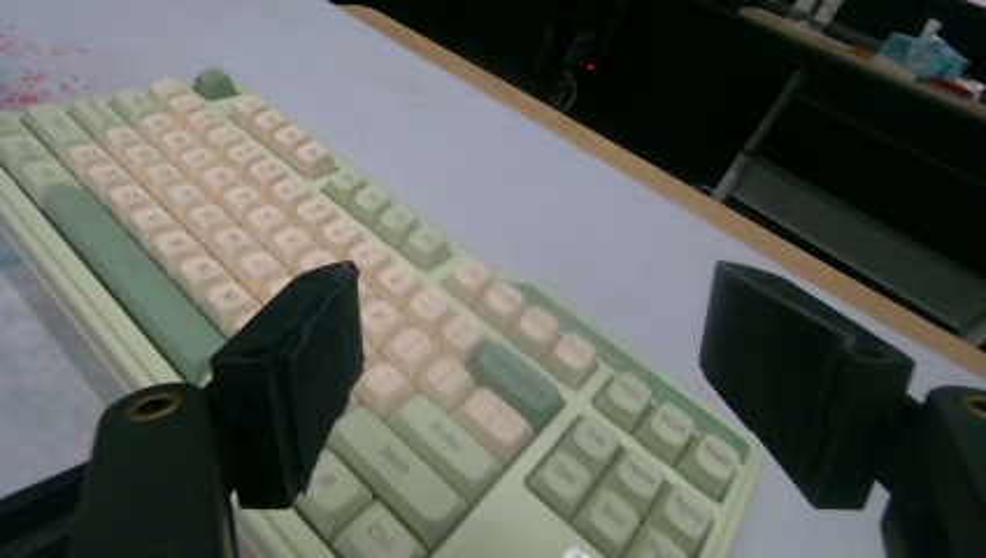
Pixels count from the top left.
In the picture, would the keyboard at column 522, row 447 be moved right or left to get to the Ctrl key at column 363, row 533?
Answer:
Left
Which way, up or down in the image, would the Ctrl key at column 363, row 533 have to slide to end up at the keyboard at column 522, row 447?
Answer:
Up
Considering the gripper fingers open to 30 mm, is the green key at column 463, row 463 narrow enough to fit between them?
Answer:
Yep
